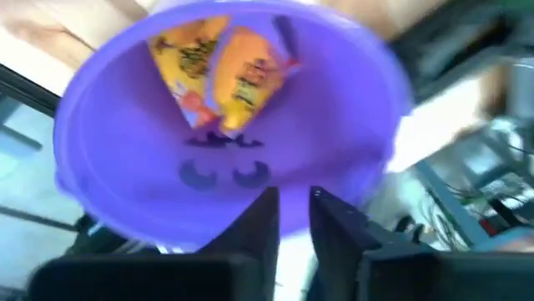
the cup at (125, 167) less than 5.6 centimetres from the end effector fingertips
Answer yes or no. -> No.
